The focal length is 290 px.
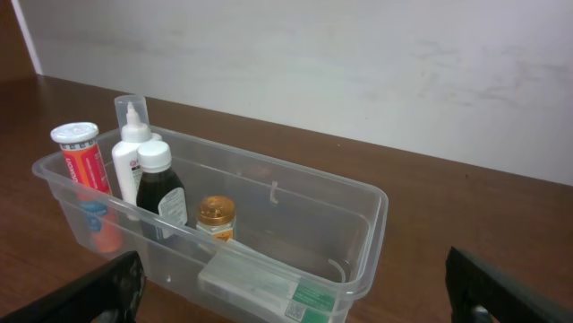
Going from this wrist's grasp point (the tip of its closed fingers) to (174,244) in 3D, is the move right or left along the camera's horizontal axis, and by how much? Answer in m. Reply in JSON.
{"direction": "left", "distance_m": 0.089}

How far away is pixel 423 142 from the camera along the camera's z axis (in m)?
0.579

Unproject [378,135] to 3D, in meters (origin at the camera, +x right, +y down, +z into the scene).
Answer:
(0.197, -0.051, 0.606)

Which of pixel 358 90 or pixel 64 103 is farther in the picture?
pixel 64 103

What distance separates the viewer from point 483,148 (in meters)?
0.543

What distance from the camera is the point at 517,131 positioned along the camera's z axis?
1.679ft

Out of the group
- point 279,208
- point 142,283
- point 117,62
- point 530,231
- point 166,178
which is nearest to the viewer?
point 142,283

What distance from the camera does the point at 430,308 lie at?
0.282 m

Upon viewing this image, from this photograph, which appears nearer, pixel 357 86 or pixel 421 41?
pixel 421 41

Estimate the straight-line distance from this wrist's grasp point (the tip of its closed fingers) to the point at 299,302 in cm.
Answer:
15.7

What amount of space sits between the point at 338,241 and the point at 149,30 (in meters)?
0.666

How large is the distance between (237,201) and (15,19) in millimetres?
936

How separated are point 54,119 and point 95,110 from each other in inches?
3.26

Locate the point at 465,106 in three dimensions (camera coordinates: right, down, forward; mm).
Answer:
(330, -98, 525)

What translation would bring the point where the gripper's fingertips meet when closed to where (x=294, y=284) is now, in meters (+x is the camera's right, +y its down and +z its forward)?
(0.008, 0.064, 0.136)

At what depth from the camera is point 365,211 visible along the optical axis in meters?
0.272

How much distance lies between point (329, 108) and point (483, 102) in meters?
0.279

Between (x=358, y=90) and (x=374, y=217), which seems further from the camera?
(x=358, y=90)

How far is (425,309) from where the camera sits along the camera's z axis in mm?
280

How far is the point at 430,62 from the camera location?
1.689 ft

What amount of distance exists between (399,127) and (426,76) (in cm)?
10.7

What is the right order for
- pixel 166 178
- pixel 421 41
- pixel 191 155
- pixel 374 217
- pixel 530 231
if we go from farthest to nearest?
1. pixel 421 41
2. pixel 530 231
3. pixel 191 155
4. pixel 166 178
5. pixel 374 217

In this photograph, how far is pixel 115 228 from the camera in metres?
0.264

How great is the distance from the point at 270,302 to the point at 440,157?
488 mm

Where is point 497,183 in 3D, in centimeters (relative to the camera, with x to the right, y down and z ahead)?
(37.6, 4.0, 50.6)

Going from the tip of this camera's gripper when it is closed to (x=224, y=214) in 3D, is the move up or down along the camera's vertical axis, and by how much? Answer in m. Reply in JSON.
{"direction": "down", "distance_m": 0.023}

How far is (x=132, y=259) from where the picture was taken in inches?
3.37
